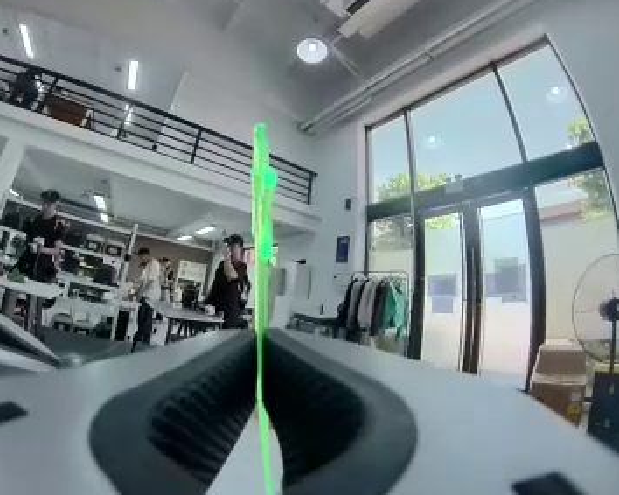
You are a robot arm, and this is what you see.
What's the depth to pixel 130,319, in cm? Close to 422.3 centimeters.
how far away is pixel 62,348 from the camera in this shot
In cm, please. It's about 223.1 centimeters away.
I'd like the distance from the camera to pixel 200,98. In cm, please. It's 469.3 centimeters away.
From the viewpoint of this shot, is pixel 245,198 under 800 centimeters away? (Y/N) Y.
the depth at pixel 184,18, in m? 3.913 meters from the camera.
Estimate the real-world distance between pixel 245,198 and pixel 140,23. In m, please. 4.486 meters
